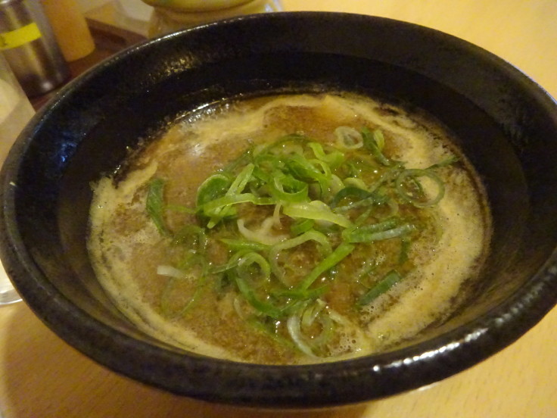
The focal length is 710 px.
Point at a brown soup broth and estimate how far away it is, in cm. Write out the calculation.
Position in the image: (345, 284)
Edges: (88, 244), (487, 226)
Size in pixels = √((487 - 88)² + (244 - 226)²) = 399 px
Physical size ≈ 12.1 cm
Distance = focal length × physical size / size in pixels = 710 × 12.1 / 399 = 21.5 cm
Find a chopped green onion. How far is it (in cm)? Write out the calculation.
Position in the image: (315, 213)
Edges: (284, 206), (351, 223)
Size in pixels = √((351 - 284)² + (223 - 206)²) = 69 px
Physical size ≈ 2.0 cm
Distance = focal length × physical size / size in pixels = 710 × 2.0 / 69 = 20.6 cm
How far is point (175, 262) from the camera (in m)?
0.215
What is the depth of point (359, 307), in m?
0.201
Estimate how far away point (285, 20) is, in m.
0.251
